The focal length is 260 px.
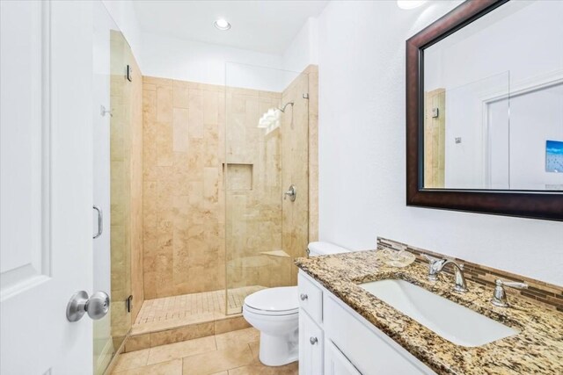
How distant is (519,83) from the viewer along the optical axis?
0.86m

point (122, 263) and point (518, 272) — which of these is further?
point (122, 263)

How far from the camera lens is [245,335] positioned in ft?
6.89

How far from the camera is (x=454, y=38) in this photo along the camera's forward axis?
1.07 meters

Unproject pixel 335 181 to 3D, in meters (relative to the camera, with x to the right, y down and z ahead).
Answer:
(0.42, -0.05, 2.00)

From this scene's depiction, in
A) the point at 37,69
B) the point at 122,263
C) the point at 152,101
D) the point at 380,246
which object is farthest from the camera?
the point at 152,101

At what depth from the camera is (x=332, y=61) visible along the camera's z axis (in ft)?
6.67

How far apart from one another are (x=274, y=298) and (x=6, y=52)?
72.2 inches

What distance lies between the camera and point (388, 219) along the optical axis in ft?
4.70

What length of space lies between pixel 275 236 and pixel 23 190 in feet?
7.15

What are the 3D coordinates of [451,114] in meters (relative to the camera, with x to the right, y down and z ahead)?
(0.73, -0.31, 1.09)

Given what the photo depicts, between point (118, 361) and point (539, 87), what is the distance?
2681 millimetres

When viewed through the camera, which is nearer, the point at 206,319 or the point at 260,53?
the point at 206,319

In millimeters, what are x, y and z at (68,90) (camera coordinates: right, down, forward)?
(-483, -219, 581)

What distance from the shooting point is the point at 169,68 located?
103 inches

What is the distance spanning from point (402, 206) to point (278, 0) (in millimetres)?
1860

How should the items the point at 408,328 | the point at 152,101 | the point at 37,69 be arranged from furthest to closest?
the point at 152,101
the point at 408,328
the point at 37,69

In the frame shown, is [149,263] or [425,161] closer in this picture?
[425,161]

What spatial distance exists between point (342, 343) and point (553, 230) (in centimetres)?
77

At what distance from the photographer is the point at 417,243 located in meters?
1.25

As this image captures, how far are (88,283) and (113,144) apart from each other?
1337mm

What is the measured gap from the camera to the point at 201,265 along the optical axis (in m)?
2.71

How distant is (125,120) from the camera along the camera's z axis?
1925 mm
